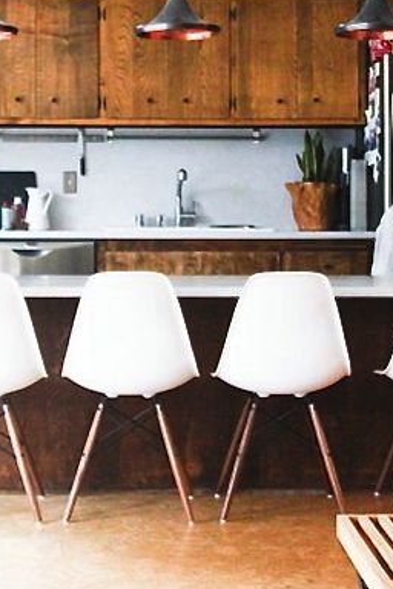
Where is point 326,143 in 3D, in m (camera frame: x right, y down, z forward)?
(0.75, -0.88, 7.86)

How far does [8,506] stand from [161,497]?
21.7 inches

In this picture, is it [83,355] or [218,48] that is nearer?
[83,355]

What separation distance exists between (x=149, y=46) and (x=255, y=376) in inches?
138

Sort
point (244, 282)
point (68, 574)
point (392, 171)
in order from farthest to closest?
point (392, 171) → point (244, 282) → point (68, 574)

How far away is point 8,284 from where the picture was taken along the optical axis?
14.5ft

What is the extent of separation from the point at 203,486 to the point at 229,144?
131 inches

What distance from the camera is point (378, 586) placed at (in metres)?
2.35

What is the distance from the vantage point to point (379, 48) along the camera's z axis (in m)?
7.33

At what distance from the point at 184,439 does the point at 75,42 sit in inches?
128

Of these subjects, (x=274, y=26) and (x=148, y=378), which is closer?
(x=148, y=378)

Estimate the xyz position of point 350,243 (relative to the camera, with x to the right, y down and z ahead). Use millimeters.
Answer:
(831, -278, 7337)

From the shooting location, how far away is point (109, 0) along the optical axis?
7497mm

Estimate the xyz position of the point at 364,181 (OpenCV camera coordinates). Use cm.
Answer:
(95, -64, 770)

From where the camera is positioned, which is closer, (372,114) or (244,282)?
(244,282)

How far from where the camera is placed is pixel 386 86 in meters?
7.00

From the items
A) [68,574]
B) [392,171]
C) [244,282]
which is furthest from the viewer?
[392,171]

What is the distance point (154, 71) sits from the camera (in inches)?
296

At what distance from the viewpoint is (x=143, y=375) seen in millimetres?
4431

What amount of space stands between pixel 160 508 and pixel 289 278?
0.94 meters

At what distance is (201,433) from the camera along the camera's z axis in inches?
195

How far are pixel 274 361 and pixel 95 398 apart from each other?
30.1 inches

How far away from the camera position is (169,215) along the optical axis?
25.9ft
